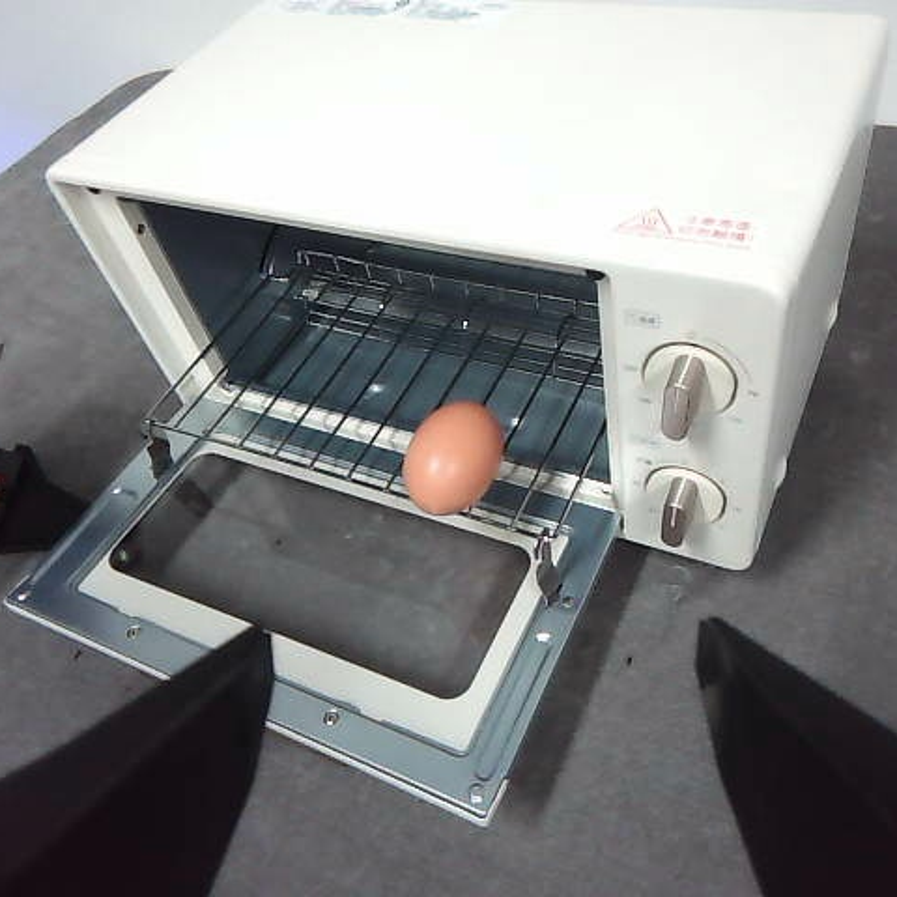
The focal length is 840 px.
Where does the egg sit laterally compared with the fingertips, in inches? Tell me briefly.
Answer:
That's 0.6 in left.
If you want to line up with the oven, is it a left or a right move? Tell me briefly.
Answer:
Looks like left.
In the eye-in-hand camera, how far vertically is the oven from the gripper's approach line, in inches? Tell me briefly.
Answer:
1.4 in up in the wrist view.
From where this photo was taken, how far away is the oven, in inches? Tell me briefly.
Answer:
I'd say 13.7 in.
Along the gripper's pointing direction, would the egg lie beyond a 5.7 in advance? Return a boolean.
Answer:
true
